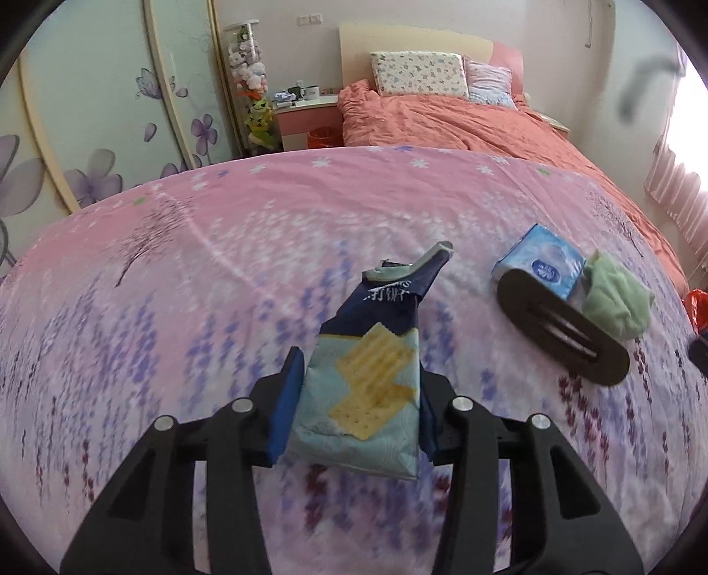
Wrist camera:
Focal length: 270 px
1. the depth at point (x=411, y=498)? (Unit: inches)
4 inches
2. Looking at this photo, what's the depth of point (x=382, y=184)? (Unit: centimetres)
24 centimetres
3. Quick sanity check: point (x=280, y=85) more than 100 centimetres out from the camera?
yes
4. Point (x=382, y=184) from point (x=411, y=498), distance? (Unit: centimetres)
24 centimetres
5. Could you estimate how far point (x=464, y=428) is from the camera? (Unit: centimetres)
7 centimetres
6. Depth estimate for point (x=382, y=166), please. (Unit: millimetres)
266 millimetres
